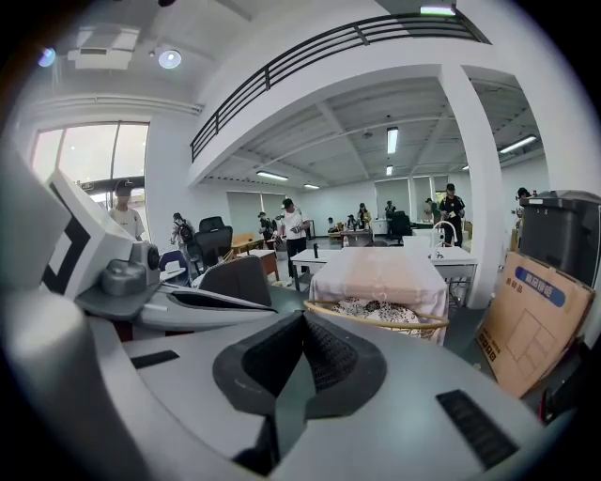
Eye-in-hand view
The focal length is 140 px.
Measured in 3D, the distance from the chair at (381,313) to pixel (348,178) is 572 centimeters.
The range from the camera to pixel (285,306) is 153 centimeters.
From the viewpoint of this photo, the chair at (381,313) is 59 centimeters away.
A string stretched from pixel (225,147) to pixel (285,306) would measure 259 centimeters.
Between pixel (225,147) and pixel (348,178), the one closer to the camera is pixel (225,147).
The direct distance between pixel (383,187) and pixel (370,193) works out to 59 centimeters.
